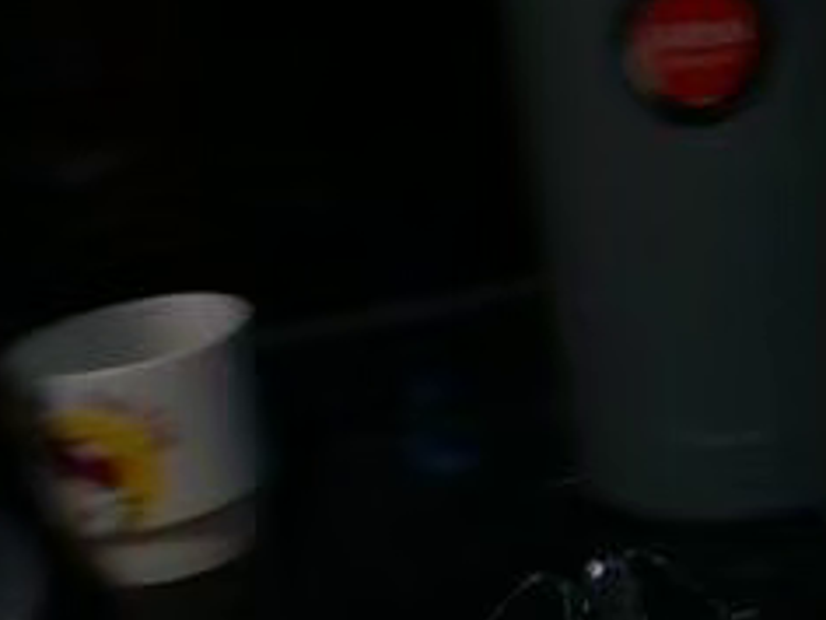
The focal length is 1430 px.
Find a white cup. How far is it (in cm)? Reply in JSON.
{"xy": [134, 394], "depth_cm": 45.7}
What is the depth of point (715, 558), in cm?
45.7
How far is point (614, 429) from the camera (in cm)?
47.6
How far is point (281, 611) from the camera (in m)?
0.464
